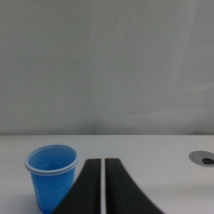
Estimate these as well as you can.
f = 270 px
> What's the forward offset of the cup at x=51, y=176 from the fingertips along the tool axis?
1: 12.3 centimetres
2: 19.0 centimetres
2
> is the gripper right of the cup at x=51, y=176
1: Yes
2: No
1
